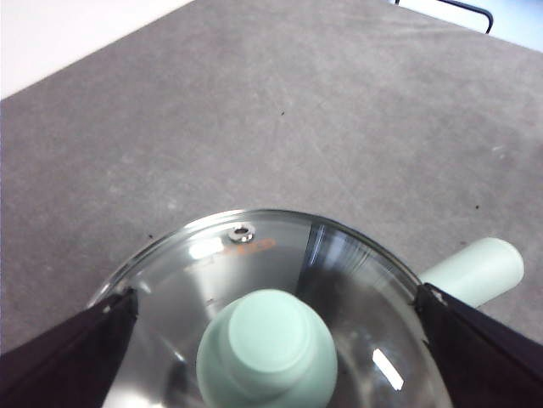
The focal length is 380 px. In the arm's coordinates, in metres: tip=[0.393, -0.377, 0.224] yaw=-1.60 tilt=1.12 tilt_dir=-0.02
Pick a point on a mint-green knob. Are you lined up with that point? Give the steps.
Mint-green knob: at (266, 352)
Going straight down, the gripper lands at: (281, 301)
Gap right in the image ~ -0.004 m
Gap up in the image ~ -0.015 m
Image right, in the arm's axes = (cos(yaw), sin(yaw)) = (cos(-1.60), sin(-1.60)) = (-0.029, -1.000)
Image up, in the arm's axes = (-sin(yaw), cos(yaw)) = (1.000, -0.029)
Move = gap right * image right + gap up * image up = -0.004 * (-0.029, -1.000) + (-0.015) * (1.000, -0.029) = (-0.015, 0.004) m
New position = tip + move = (0.393, -0.377) + (-0.015, 0.004) = (0.378, -0.373) m
Distance to move = sqrt((-0.015)**2 + 0.004**2) = 0.016 m
Lined up (within 0.02 m)? 0.016 < 0.02, so yes
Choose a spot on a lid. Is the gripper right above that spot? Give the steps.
Lid: at (223, 257)
Going straight down, the gripper lands at: (281, 301)
Gap right in the image ~ -0.026 m
Gap up in the image ~ 0.043 m
Image right, in the arm's axes = (cos(yaw), sin(yaw)) = (cos(-1.60), sin(-1.60)) = (-0.029, -1.000)
Image up, in the arm's axes = (-sin(yaw), cos(yaw)) = (1.000, -0.029)
Move = gap right * image right + gap up * image up = -0.026 * (-0.029, -1.000) + 0.043 * (1.000, -0.029) = (0.044, 0.025) m
New position = tip + move = (0.393, -0.377) + (0.044, 0.025) = (0.437, -0.352) m
Distance to move = sqrt(0.044**2 + 0.025**2) = 0.051 m
Lined up (within 0.02 m)? 0.051 >= 0.02, so no
